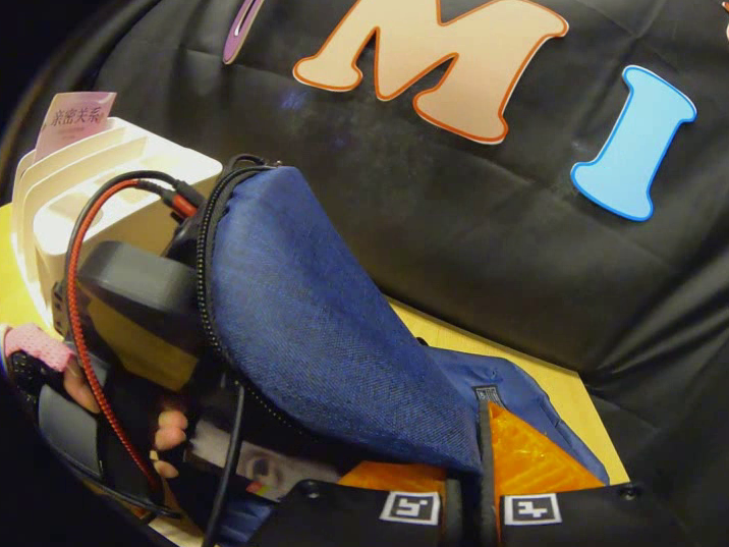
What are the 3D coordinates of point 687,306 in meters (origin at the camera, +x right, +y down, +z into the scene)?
(0.662, 0.090, 0.431)

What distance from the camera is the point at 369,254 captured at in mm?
593

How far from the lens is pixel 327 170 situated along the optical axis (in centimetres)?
55.2

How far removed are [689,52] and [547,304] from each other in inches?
27.41

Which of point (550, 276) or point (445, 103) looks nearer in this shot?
point (445, 103)

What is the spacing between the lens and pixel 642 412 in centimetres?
55.9

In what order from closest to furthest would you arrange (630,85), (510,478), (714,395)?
1. (510,478)
2. (630,85)
3. (714,395)

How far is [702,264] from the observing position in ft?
1.277

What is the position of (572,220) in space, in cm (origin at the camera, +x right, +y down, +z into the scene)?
(33.6, -10.1, 45.0)

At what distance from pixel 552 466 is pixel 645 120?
611 millimetres

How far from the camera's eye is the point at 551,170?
0.431 metres

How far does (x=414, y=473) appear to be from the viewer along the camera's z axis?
0.081m

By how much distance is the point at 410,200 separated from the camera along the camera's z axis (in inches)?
20.69

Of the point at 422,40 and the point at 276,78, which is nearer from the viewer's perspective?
the point at 422,40

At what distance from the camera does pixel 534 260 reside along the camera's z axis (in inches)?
19.63

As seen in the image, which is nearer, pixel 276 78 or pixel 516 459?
pixel 516 459

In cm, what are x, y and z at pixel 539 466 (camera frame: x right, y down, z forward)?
(4.6, 6.8, 7.2)

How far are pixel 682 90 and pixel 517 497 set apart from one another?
733 mm

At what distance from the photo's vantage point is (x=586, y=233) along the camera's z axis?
17.70 inches

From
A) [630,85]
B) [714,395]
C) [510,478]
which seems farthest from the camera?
[714,395]

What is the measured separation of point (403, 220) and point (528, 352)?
15.45 inches

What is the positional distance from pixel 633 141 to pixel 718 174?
0.234 metres

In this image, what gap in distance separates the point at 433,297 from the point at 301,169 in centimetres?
36.2
